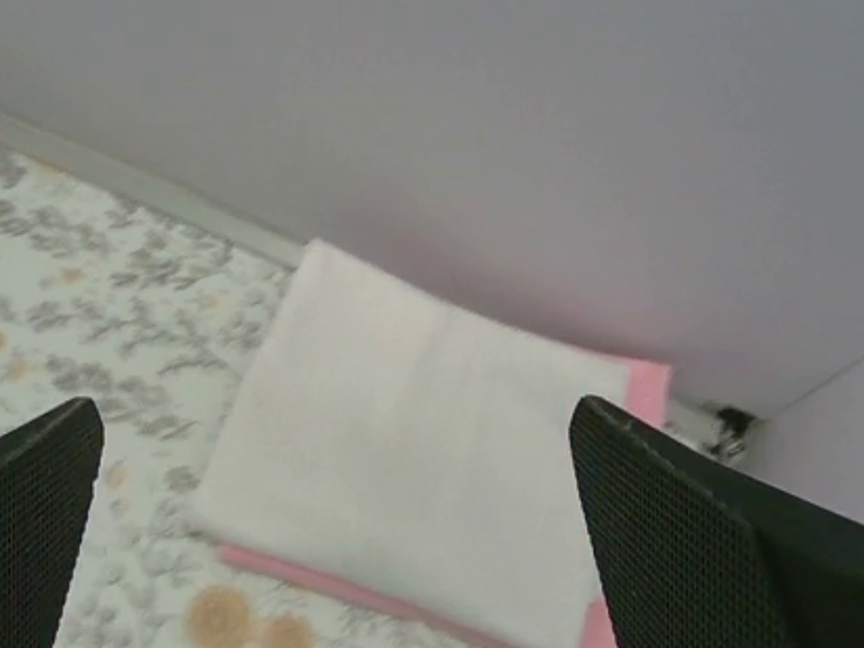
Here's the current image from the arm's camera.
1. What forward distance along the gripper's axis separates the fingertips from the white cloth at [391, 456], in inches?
Something like 7.0 inches.
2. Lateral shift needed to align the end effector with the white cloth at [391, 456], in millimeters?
30 millimeters right, more or less.
